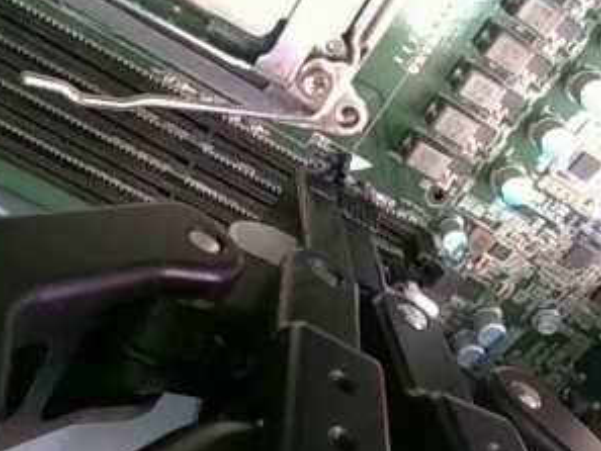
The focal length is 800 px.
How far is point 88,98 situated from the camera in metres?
0.194

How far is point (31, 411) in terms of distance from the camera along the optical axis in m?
0.095

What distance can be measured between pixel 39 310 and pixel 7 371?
0.012m

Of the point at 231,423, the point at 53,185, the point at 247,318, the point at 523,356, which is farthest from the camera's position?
the point at 523,356

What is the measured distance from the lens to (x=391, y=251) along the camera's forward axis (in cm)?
21.2

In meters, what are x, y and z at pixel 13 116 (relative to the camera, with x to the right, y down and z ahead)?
(-0.071, -0.027, 0.196)

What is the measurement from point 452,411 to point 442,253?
4.49 inches

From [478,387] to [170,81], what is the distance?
111mm

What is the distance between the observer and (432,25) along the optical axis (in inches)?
7.47

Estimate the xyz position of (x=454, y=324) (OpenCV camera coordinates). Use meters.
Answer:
(0.043, 0.028, 0.229)

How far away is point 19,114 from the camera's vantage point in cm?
19.6

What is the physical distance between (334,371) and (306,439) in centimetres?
1.5

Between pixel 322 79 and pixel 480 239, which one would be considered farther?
pixel 480 239

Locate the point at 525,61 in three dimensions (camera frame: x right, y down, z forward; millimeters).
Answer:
(51, -37, 187)

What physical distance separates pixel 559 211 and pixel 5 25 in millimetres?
146

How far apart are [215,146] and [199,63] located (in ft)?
0.069

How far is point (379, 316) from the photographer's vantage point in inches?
4.82

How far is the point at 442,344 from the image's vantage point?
12.3cm

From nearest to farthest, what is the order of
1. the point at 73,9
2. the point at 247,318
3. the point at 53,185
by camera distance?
the point at 247,318 → the point at 73,9 → the point at 53,185

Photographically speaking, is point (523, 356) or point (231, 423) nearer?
point (231, 423)

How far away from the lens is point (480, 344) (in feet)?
0.734

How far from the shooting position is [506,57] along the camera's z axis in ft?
0.613

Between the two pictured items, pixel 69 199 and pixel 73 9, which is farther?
pixel 69 199
